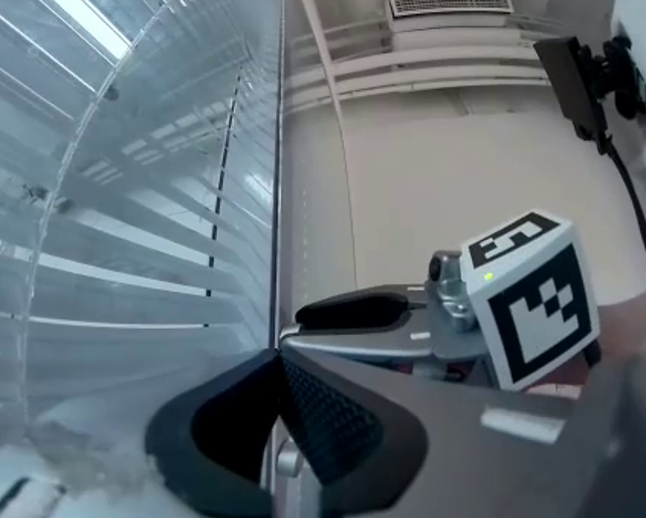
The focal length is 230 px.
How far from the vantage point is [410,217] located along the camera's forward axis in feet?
5.33

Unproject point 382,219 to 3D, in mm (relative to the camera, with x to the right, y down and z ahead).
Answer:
(428, -275, 1643)

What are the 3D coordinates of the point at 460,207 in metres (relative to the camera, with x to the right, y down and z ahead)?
(1.010, -0.349, 1.594)

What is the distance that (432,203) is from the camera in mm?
1627

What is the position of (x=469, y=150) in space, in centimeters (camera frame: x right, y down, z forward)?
(123.7, -83.4, 167.8)

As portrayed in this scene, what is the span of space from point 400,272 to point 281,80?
1.47 metres

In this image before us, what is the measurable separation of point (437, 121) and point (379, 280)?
148.2 centimetres

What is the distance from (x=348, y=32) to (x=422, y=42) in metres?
0.61

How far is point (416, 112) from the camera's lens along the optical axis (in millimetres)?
1824

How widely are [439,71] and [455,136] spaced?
21.69 inches

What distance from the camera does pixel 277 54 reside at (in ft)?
0.79

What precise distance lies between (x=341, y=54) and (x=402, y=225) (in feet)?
5.04

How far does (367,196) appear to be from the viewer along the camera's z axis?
169.5cm

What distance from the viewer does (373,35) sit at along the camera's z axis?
142.8 centimetres

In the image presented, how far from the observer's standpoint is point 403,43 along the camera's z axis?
1291 mm

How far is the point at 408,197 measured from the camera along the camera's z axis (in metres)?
1.66

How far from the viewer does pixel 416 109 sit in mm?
1833

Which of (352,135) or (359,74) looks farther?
(352,135)

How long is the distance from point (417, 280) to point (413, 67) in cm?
156.1
